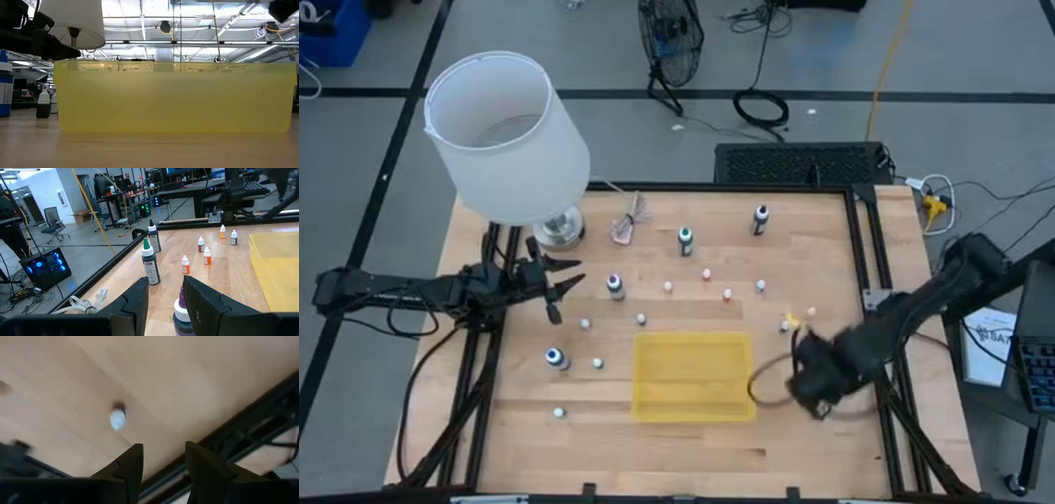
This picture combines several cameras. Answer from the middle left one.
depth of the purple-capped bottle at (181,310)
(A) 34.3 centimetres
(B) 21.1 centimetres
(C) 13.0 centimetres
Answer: B
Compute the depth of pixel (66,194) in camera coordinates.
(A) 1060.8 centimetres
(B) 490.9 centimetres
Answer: B
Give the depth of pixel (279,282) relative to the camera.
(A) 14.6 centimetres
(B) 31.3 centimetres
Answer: B
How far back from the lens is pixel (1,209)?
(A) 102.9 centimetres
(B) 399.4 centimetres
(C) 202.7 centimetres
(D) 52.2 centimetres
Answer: C
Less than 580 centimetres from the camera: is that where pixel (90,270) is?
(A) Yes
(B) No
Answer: A
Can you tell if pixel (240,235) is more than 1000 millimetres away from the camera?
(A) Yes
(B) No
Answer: B
